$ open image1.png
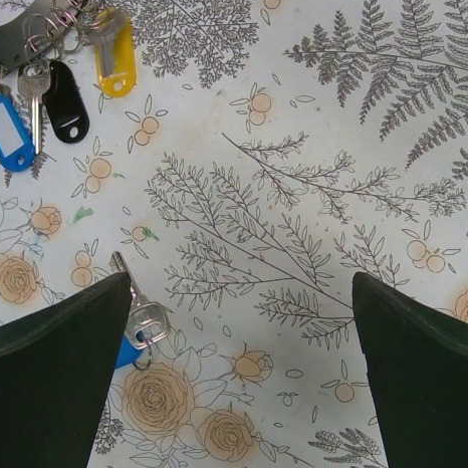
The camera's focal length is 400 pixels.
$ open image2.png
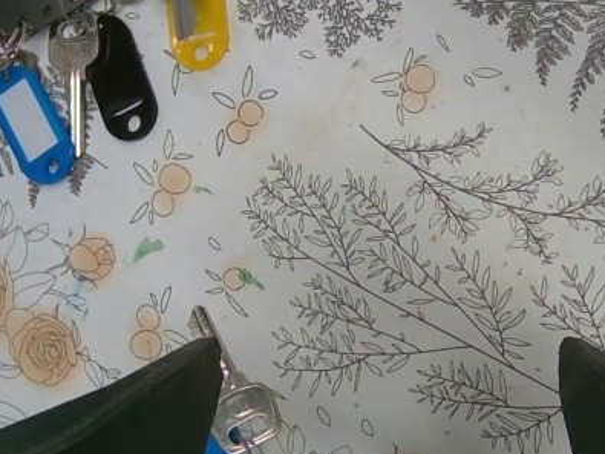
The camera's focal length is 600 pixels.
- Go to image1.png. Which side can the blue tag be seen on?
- left
